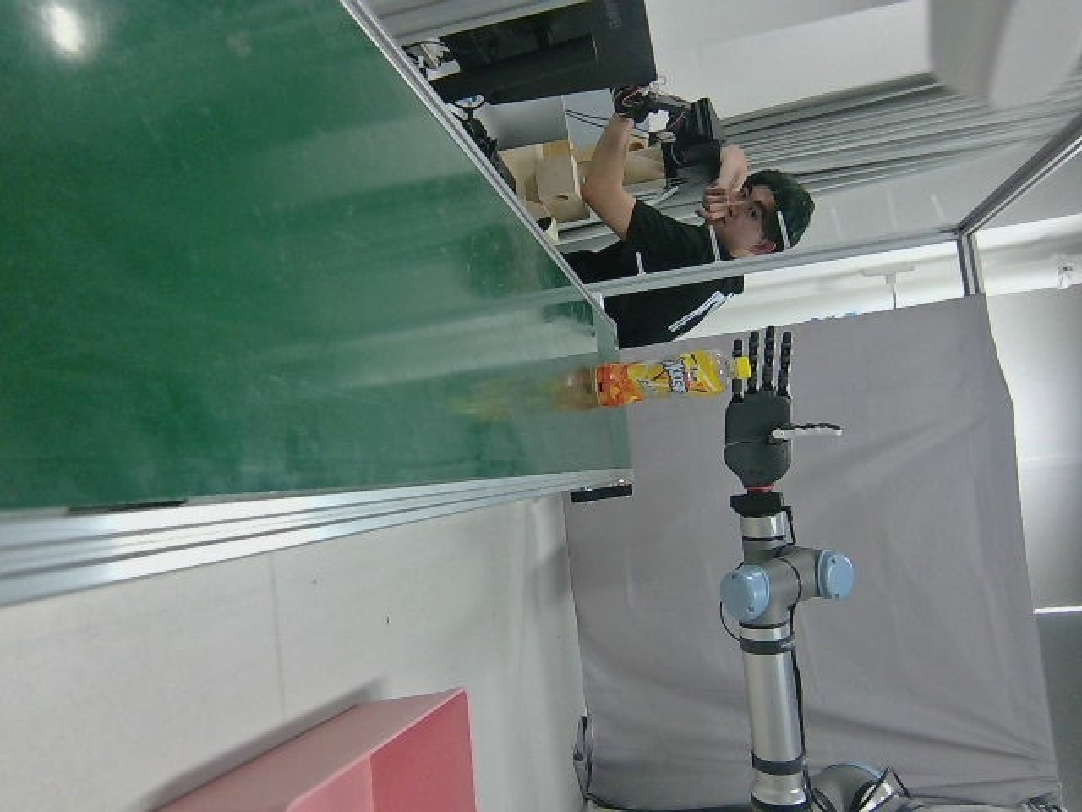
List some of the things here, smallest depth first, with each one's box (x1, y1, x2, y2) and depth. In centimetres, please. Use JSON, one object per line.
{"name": "pink box", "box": [161, 689, 477, 812], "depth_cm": 72.6}
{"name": "black monitor", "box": [431, 0, 656, 103], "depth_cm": 113.3}

